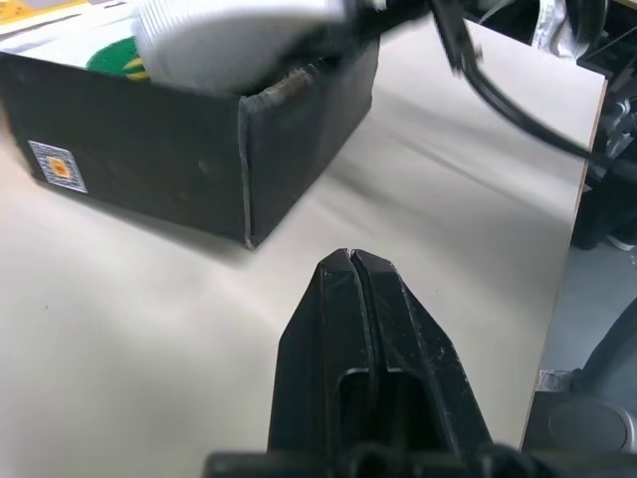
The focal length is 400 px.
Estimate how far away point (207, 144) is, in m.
0.161
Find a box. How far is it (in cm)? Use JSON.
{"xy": [220, 164], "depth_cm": 16.7}
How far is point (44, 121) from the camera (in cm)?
17.8
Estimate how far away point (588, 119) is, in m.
0.438
